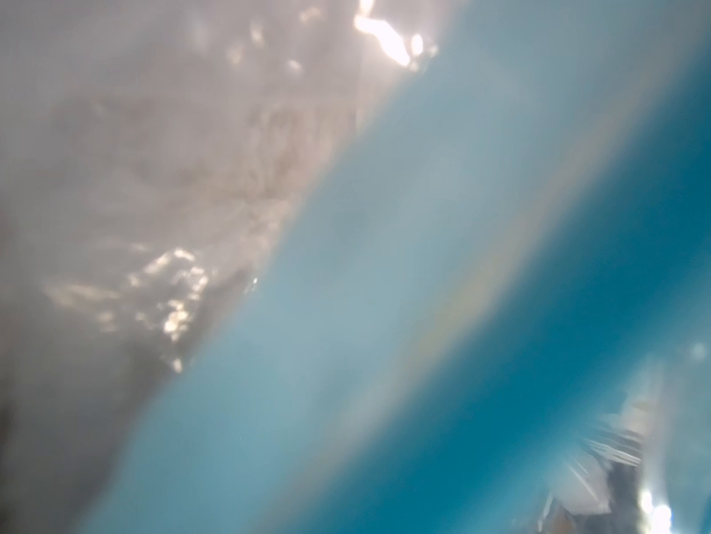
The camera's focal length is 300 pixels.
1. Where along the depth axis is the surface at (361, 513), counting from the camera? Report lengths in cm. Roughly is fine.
7 cm
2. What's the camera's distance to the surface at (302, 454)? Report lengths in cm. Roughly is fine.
7 cm
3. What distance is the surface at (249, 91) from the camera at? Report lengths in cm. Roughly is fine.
5 cm
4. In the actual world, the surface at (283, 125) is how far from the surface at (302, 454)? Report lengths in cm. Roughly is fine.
7 cm
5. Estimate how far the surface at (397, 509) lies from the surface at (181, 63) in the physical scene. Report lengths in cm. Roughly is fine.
9 cm
